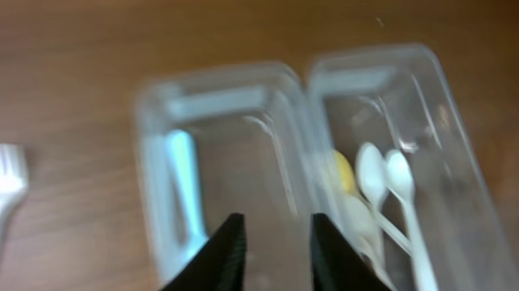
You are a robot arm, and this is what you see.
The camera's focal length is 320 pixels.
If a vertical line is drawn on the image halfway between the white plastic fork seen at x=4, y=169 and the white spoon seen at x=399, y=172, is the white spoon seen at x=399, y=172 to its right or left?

right

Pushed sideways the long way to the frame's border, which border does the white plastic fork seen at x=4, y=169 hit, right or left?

right

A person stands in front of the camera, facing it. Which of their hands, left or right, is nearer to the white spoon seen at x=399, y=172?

left

